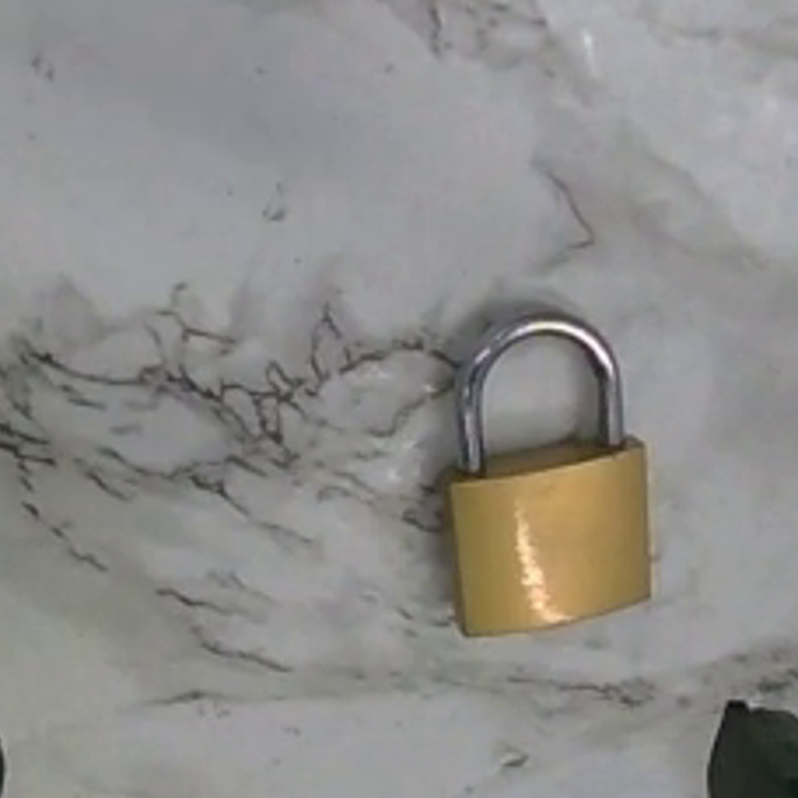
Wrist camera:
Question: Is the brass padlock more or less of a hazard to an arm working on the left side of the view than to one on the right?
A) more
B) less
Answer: B

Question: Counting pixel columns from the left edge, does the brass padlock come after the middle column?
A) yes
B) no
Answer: A

